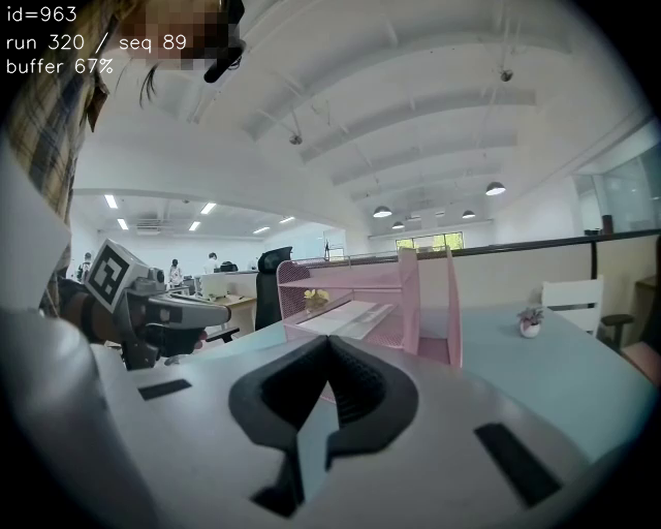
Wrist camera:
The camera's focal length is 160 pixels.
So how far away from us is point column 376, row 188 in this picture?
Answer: Approx. 14.9 feet
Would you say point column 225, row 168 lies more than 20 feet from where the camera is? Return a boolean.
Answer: False
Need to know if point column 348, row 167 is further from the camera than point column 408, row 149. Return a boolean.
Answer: True
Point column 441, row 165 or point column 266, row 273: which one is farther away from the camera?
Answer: Point column 441, row 165
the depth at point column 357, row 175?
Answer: Approx. 13.1 feet
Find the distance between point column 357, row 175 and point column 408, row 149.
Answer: Approx. 4.9 feet
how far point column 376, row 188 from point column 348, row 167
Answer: Approx. 4.0 feet
